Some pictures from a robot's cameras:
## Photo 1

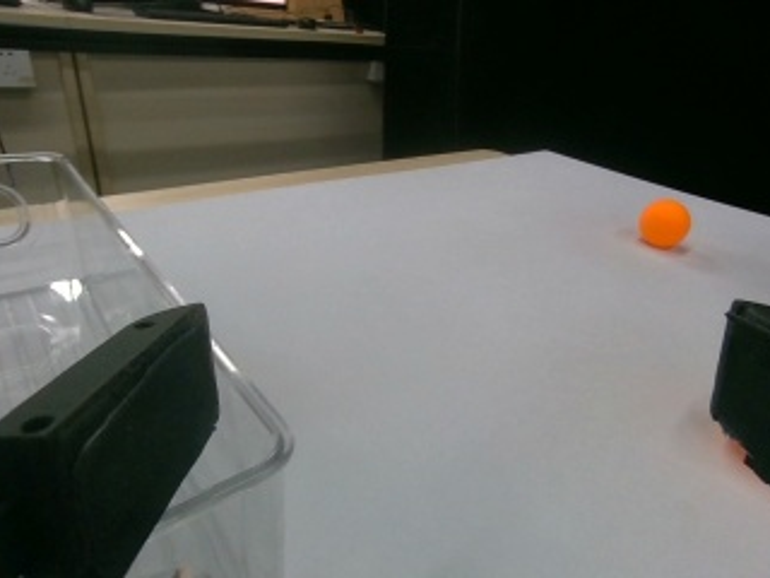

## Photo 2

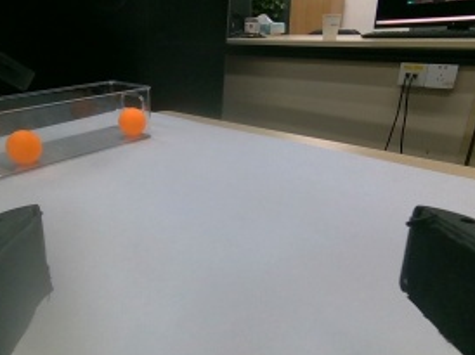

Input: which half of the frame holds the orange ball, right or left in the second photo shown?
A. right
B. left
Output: B
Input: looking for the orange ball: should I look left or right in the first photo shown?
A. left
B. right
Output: B
